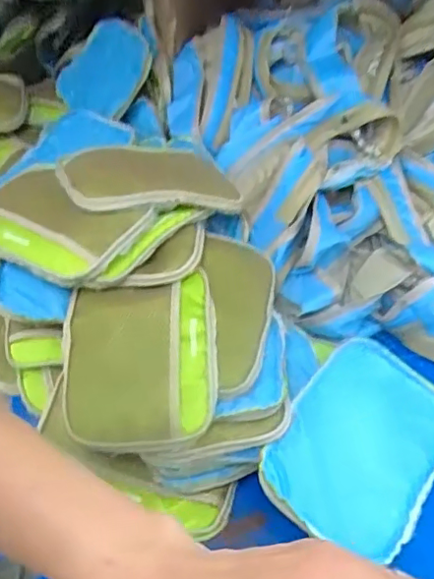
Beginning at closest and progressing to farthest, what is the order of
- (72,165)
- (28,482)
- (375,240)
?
(28,482) < (72,165) < (375,240)

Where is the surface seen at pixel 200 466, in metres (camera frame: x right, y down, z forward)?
(-0.014, 0.153, 0.469)

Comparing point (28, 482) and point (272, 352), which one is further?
point (272, 352)

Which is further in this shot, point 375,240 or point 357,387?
point 375,240

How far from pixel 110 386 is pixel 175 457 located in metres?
0.095

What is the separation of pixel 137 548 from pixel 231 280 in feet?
1.201

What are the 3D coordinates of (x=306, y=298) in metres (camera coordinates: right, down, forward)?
(0.092, 0.010, 0.585)

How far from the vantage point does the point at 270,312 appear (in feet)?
1.775

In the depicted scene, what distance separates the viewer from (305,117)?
0.680 m

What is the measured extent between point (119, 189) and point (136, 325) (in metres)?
0.130

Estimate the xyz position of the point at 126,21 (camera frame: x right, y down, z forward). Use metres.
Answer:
(-0.125, -0.365, 0.794)

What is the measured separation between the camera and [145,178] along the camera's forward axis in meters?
0.536

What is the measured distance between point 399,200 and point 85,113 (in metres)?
0.410

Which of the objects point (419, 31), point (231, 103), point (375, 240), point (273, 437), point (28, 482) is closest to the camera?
point (28, 482)

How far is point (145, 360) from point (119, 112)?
1.256ft

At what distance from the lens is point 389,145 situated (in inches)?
27.45

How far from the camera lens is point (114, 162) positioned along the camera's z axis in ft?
1.845

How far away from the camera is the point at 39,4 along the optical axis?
2.704 ft

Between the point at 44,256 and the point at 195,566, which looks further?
the point at 44,256

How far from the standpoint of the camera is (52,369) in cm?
52.9

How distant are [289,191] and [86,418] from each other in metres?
0.333

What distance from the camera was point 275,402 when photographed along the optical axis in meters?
0.482

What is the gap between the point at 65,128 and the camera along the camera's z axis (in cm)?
73.8
